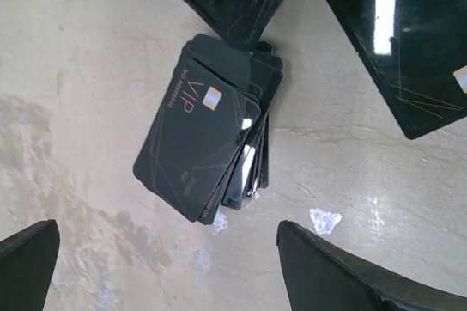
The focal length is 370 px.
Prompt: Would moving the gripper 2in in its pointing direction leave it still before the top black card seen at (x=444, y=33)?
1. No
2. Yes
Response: 2.

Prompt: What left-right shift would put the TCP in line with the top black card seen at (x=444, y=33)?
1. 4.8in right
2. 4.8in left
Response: 1.

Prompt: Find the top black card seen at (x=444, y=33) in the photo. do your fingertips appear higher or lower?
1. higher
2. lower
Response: 2.

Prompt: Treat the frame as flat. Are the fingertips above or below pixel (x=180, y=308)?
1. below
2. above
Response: 2.

